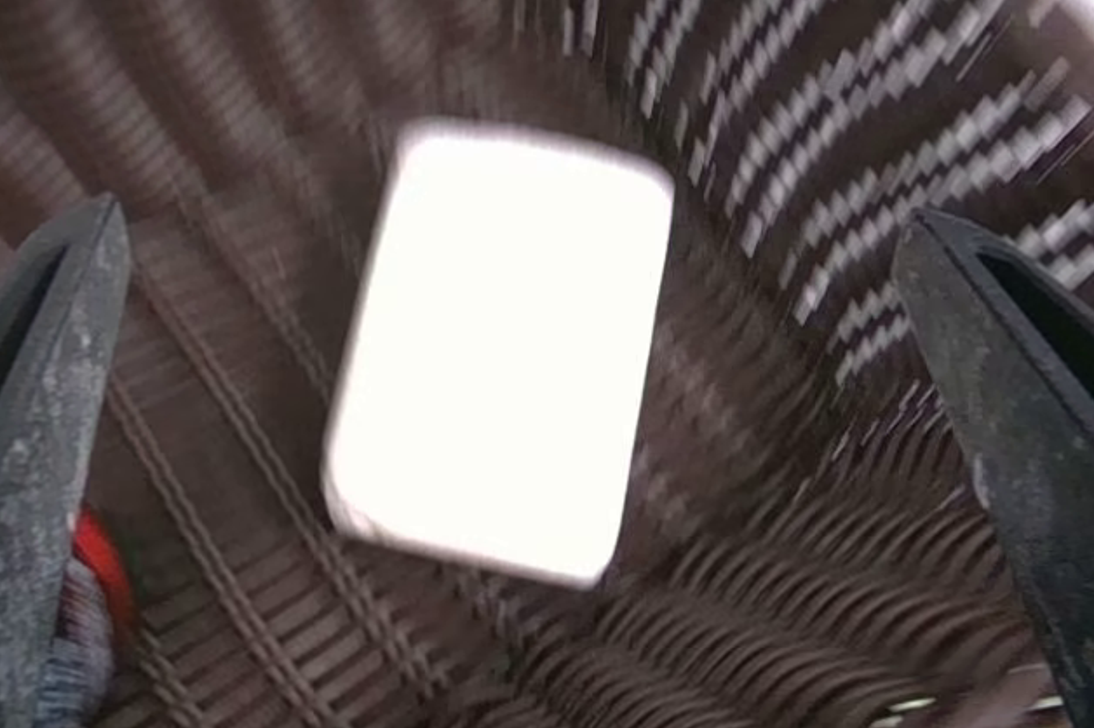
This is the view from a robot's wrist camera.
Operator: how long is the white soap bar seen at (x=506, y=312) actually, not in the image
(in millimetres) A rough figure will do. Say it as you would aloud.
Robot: ninety-two millimetres
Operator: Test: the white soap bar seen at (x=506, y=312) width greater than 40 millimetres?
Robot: yes
